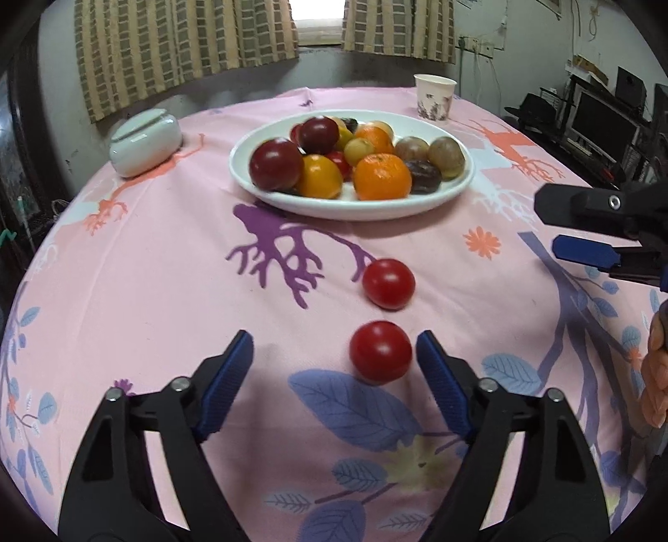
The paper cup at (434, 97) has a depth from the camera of 322 mm.
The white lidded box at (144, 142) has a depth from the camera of 276 mm.
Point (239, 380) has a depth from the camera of 94 mm.
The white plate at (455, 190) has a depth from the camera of 173 mm.
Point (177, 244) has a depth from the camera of 192 mm.
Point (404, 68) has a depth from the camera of 813 mm.
